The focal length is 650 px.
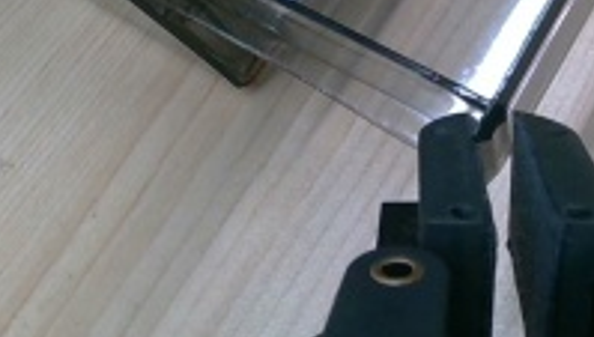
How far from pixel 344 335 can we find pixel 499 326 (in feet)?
0.272

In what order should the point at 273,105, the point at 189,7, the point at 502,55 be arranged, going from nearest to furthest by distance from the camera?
1. the point at 189,7
2. the point at 502,55
3. the point at 273,105

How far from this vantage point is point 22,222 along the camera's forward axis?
197 mm

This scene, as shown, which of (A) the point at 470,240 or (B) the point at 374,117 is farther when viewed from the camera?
(B) the point at 374,117

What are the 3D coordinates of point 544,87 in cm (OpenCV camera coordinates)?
(5.9, -1.9, 14.6)

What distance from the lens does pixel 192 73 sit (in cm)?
19.0

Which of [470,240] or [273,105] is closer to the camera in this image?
[470,240]

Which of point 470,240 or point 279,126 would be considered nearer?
point 470,240

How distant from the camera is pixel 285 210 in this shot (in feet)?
0.551

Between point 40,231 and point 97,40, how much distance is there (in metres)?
0.058

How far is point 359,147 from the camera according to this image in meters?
0.165

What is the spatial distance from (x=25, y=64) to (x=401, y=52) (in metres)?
0.118

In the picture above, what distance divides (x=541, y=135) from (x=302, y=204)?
3.36 inches

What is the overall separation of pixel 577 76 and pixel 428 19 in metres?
0.042

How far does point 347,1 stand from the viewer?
0.176m

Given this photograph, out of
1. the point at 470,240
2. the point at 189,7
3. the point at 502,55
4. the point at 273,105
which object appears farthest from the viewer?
the point at 273,105

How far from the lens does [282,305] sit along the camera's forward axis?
162 millimetres

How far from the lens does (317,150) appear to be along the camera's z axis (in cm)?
16.9

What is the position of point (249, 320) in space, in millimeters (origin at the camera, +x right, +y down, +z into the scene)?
(-10, 37, 164)

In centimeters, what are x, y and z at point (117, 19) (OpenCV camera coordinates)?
(-5.2, -4.5, 20.6)

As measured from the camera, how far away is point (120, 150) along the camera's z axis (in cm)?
19.2

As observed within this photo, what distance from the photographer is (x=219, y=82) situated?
0.186 metres
